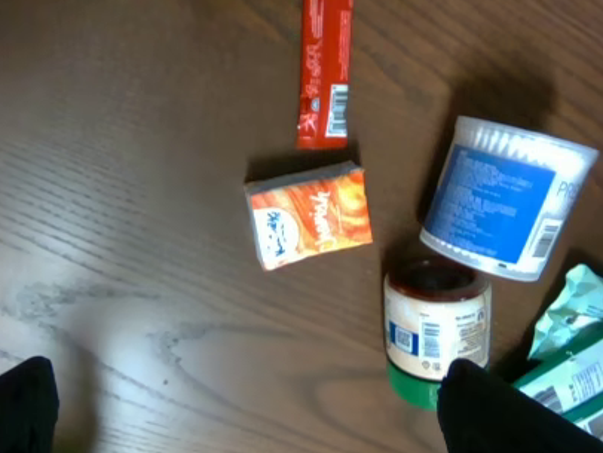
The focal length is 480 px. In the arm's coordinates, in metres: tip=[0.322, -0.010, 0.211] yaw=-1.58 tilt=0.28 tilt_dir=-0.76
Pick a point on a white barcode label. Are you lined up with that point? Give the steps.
White barcode label: pixel (337, 89)
Spot straight below the gripper: (175, 181)
Offset right in the image ≈ 0.100 m
Offset up in the image ≈ 0.057 m
Image right, in the arm's axes = (cos(yaw), sin(yaw)) = (cos(-1.58), sin(-1.58)) = (-0.009, -1.000)
Image up, in the arm's axes = (-sin(yaw), cos(yaw)) = (1.000, -0.009)
Move = offset right · image right + offset up · image up = 0.100 · (-0.009, -1.000) + 0.057 · (1.000, -0.009) = (0.056, -0.101) m
New position = tip + move = (0.322, -0.010) + (0.056, -0.101) = (0.378, -0.111) m
Length of the move = √(0.056² + (-0.101)²) = 0.115 m
Lined up (within 0.02 m)? 0.115 ≥ 0.02, so no
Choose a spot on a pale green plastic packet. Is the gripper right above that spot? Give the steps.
Pale green plastic packet: pixel (591, 299)
Spot straight below the gripper: (175, 181)
Offset right in the image ≈ 0.309 m
Offset up in the image ≈ -0.093 m
Image right, in the arm's axes = (cos(yaw), sin(yaw)) = (cos(-1.58), sin(-1.58)) = (-0.009, -1.000)
Image up, in the arm's axes = (-sin(yaw), cos(yaw)) = (1.000, -0.009)
Move = offset right · image right + offset up · image up = 0.309 · (-0.009, -1.000) + (-0.093) · (1.000, -0.009) = (-0.096, -0.308) m
New position = tip + move = (0.322, -0.010) + (-0.096, -0.308) = (0.226, -0.318) m
Length of the move = √((-0.096)² + (-0.308)²) = 0.323 m
Lined up (within 0.02 m)? 0.323 ≥ 0.02, so no
